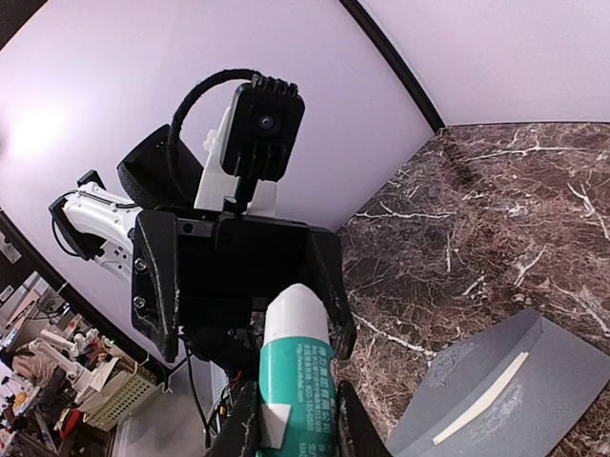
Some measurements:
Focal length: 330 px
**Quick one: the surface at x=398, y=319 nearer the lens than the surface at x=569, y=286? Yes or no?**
No

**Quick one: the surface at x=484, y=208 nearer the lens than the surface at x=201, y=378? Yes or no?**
Yes

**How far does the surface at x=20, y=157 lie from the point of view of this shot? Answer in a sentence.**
Its depth is about 56.6 centimeters.

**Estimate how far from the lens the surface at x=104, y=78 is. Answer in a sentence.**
The camera is 59.6 centimeters from the surface at x=104, y=78.

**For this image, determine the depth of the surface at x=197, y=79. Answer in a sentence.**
The depth is 66.1 centimeters.

